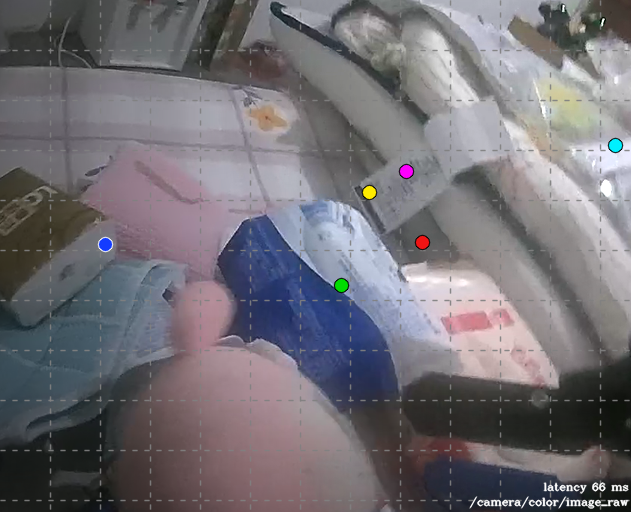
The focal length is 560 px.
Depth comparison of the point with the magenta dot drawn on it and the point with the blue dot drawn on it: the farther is the point with the magenta dot drawn on it.
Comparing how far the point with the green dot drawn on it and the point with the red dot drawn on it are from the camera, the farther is the point with the red dot drawn on it.
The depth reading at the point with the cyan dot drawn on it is 51.7 cm.
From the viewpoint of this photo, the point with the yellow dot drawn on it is 46.8 cm away.
